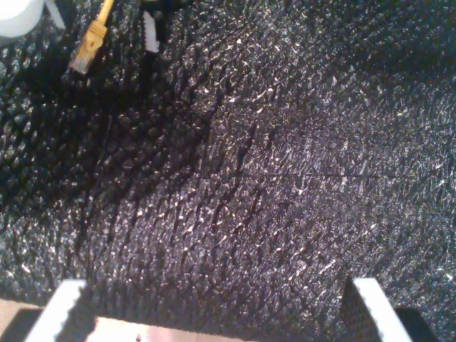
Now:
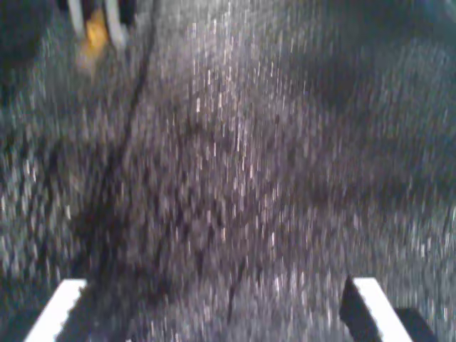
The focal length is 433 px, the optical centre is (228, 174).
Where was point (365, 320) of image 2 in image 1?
on the gripper
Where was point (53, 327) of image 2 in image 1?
on the gripper
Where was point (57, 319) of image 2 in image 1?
on the gripper
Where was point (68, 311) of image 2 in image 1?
on the gripper
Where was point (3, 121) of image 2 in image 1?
out of view
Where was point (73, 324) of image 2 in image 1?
on the gripper
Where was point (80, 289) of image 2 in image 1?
on the gripper
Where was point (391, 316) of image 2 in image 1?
on the gripper
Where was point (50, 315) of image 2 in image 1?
on the gripper
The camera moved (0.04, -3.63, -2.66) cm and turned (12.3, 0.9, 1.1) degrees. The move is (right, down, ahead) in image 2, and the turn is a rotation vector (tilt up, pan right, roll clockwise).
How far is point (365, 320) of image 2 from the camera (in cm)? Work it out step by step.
Match in image 1: it moves with the camera, so can't triangulate
Depth: about 10.7 cm
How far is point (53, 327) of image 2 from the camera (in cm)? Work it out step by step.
Match in image 1: it moves with the camera, so can't triangulate
Depth: about 10.4 cm
